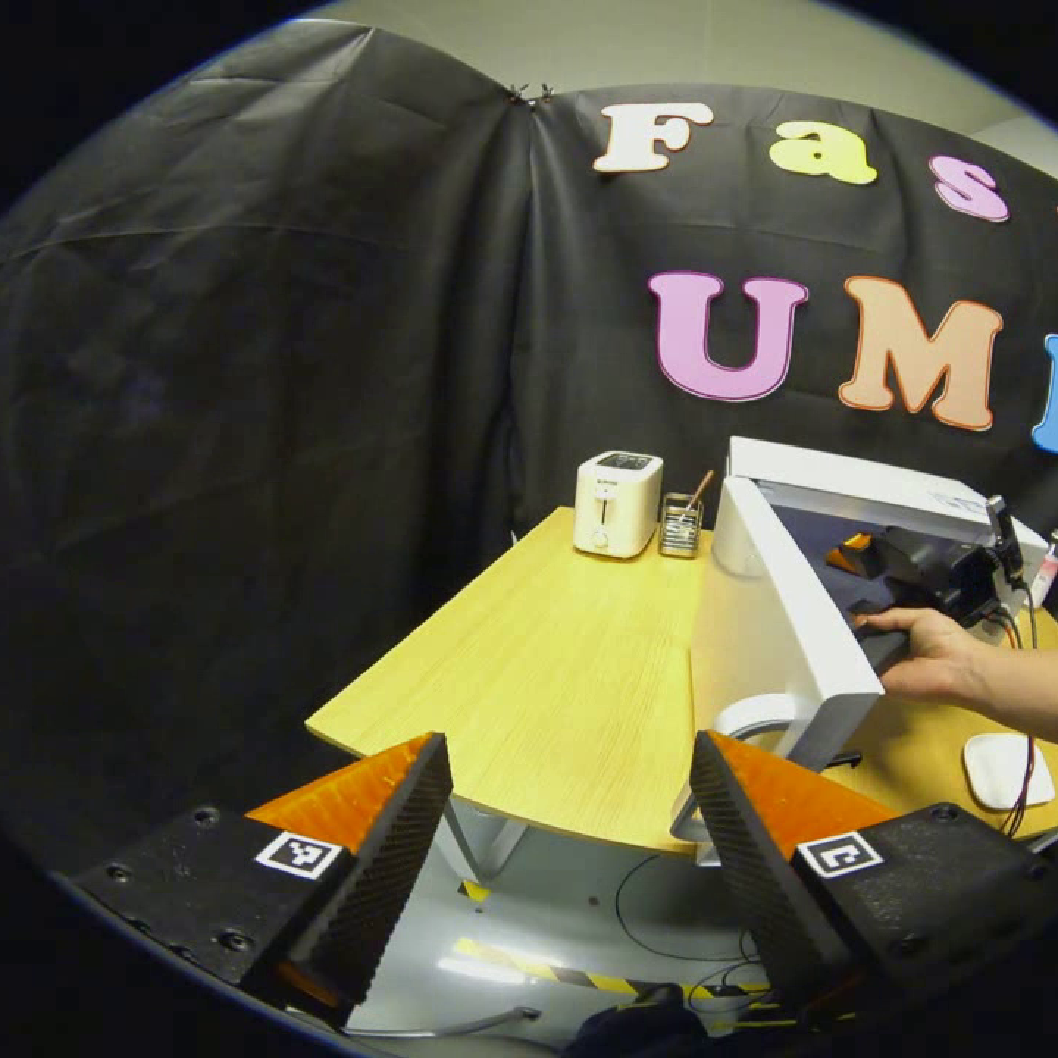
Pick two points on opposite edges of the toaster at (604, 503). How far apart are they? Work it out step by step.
Physical size ≈ 13.6 cm
Edge pixels: (575, 501), (657, 507)
Apparent size = √((657 - 575)² + (507 - 501)²) = 82 px
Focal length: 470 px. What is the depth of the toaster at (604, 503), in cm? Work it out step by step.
Depth = focal length × physical size / apparent size = 470 × 13.6 / 82 = 78.0 cm
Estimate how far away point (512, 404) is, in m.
0.98
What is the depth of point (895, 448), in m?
0.74
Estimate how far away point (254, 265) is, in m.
0.36
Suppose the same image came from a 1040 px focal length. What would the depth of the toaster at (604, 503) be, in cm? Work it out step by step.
Depth = focal length × physical size / apparent size = 1040 × 13.6 / 82 = 172.5 cm
